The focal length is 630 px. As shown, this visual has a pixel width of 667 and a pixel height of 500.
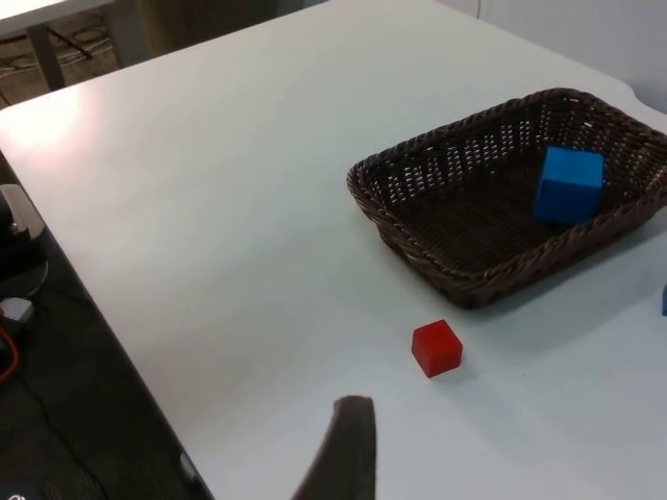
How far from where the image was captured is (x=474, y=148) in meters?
0.651

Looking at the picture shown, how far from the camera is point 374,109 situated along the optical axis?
0.801 metres

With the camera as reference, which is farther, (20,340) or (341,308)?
(20,340)

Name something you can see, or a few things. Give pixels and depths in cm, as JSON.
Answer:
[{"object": "basket", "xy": [438, 261], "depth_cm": 51.7}, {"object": "red cube", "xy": [437, 347], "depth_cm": 48.9}]

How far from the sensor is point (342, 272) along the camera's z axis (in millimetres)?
594

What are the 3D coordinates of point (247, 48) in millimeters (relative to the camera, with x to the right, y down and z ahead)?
(-126, -325, 942)

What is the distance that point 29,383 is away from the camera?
147.1cm

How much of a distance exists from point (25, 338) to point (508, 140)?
4.382ft

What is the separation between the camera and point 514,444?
0.458 m

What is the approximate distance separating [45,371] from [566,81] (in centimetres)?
127.3

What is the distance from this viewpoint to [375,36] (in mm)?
951

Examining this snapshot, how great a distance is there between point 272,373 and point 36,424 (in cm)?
109.2

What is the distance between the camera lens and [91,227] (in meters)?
0.656

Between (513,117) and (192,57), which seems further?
(192,57)

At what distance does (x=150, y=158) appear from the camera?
74.3cm

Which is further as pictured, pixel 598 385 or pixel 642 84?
pixel 642 84

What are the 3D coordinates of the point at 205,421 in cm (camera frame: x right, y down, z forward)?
(-9.6, 11.6, 48.2)

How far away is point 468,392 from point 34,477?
3.689 ft
